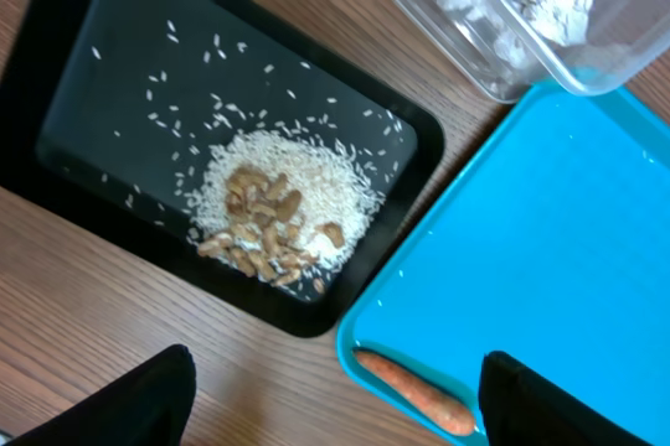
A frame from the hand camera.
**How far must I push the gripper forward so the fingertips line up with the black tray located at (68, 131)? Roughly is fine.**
Approx. 23 cm

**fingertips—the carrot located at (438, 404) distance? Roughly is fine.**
Approx. 28 cm

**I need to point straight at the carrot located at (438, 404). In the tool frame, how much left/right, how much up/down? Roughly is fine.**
8 cm right; 21 cm down

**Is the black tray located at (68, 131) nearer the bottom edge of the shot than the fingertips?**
No

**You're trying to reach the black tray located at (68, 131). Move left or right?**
Left

